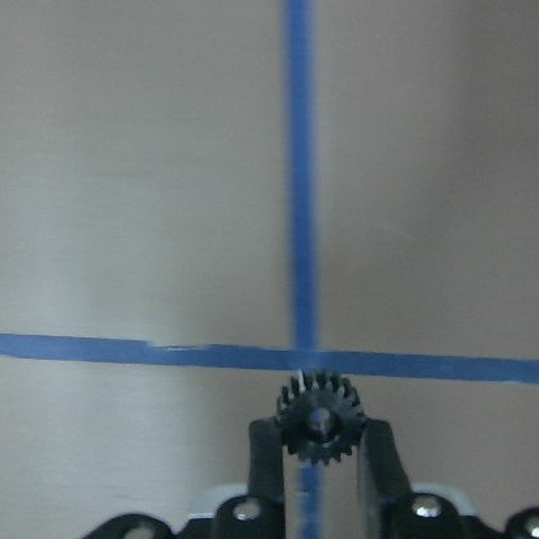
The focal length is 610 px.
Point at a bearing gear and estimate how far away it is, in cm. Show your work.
Pixel: (322, 420)
Edge pixels: (276, 417), (365, 417)
Size in pixels = 365 - 276 = 89 px
True size ≈ 2.3 cm
Depth = focal length * true size / size in pixels = 610 * 2.3 / 89 = 15.8 cm
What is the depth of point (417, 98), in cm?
23.3
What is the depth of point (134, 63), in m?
0.235
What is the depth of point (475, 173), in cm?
23.7
